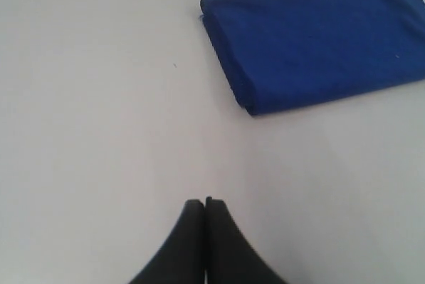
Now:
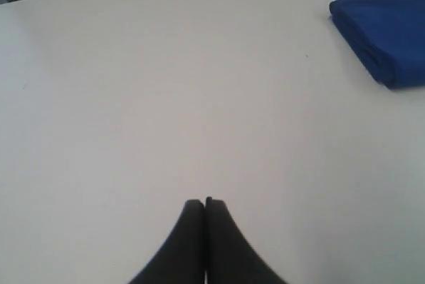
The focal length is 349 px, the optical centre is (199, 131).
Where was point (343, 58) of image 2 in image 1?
[211, 72]
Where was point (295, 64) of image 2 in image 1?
[164, 77]
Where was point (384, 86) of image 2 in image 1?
[245, 111]
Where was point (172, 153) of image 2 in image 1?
[24, 200]
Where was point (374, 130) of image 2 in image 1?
[232, 164]
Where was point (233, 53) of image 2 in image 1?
[97, 55]
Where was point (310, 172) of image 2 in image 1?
[173, 215]
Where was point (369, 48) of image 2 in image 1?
[234, 66]
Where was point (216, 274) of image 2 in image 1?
on the gripper
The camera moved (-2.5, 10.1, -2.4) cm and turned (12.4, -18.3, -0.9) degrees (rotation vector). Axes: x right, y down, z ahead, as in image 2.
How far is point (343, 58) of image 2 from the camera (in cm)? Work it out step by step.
Same point in image 1: (211, 72)
Lens distortion: small
With the camera's turn undone = (211, 72) rotated by (-12.4, 18.3, 0.9) degrees = (328, 149)
Disparity in y = 149 - 58 = 91 px
Pixels from centre = 149 - 131 = 18 px
Depth = (focal length · move down - pixels from centre · move ahead) / disparity = (349 · 10.1 - 18 · (-2.4)) / 91 = (3524.9 - (-43.2)) / 91 = 3568.1 / 91 = 39.2 cm
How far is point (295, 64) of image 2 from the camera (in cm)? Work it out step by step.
Same point in image 1: (164, 77)
Lens distortion: small
With the camera's turn undone = (164, 77) rotated by (-12.4, 18.3, 0.9) degrees = (277, 154)
Disparity in y = 154 - 64 = 90 px
Pixels from centre = 154 - 131 = 23 px
Depth = (focal length · move down - pixels from centre · move ahead) / disparity = (349 · 10.1 - 23 · (-2.4)) / 90 = (3524.9 - (-55.2)) / 90 = 3580.1 / 90 = 39.8 cm
